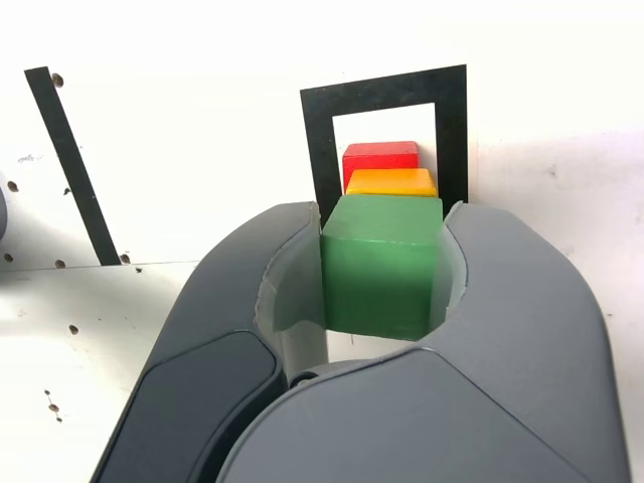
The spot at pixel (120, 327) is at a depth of 34.3 cm.
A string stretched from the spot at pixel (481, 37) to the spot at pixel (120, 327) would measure 34.8 cm.
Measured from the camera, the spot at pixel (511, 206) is 24.3 cm away.
